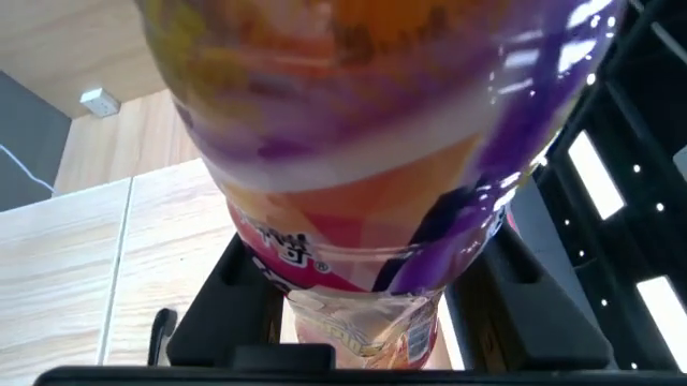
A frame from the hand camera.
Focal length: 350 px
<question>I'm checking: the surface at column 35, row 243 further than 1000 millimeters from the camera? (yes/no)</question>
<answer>No.</answer>
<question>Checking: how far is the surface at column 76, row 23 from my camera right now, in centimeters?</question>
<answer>About 102 centimeters.</answer>
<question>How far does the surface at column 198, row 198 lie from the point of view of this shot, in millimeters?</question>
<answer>About 353 millimeters.</answer>
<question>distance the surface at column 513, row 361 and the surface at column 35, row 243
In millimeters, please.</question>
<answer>About 507 millimeters.</answer>
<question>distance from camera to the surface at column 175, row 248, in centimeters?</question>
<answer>About 33 centimeters.</answer>
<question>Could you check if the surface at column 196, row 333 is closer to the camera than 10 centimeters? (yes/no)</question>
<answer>Yes.</answer>
